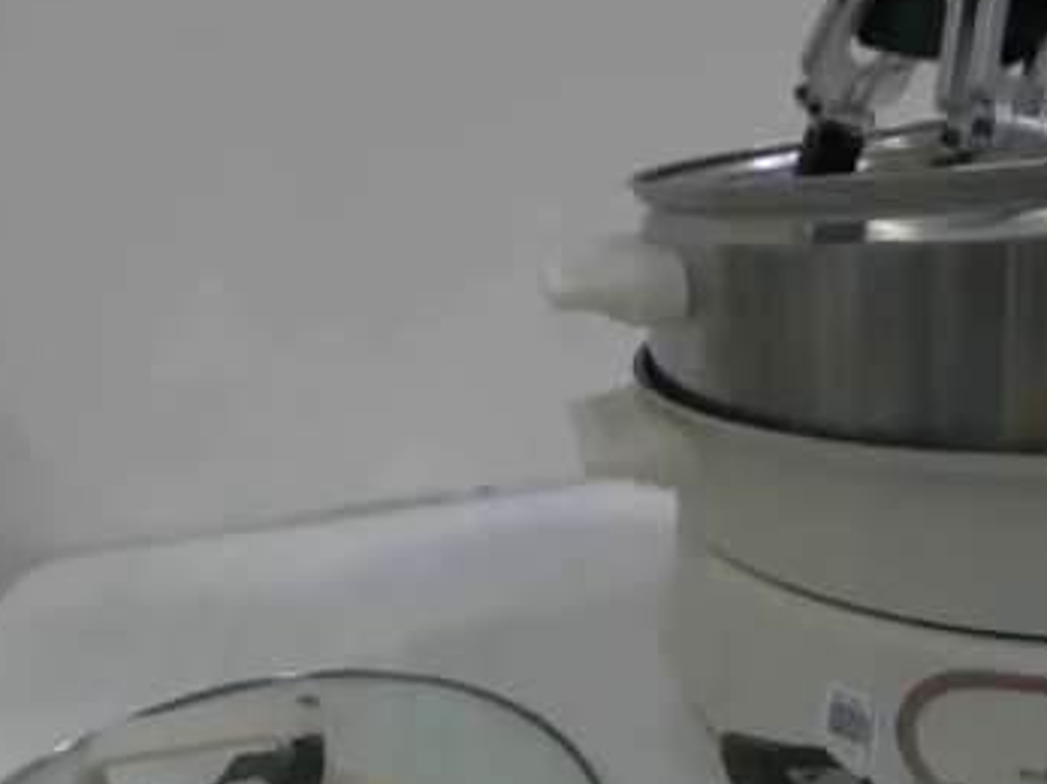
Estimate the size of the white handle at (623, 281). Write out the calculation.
True span: about 4.9 cm
Edges: (544, 281), (686, 281)
Span in pixels = 686 - 544 = 142 px
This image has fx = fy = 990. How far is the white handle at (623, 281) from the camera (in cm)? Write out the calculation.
Depth = focal length * true span / span in pixels = 990 * 4.9 / 142 = 34.2 cm
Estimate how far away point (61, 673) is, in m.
0.540
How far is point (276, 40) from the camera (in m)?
0.601
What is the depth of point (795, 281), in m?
0.282
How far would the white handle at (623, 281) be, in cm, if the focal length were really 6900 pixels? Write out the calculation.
Depth = focal length * true span / span in pixels = 6900 * 4.9 / 142 = 238.1 cm
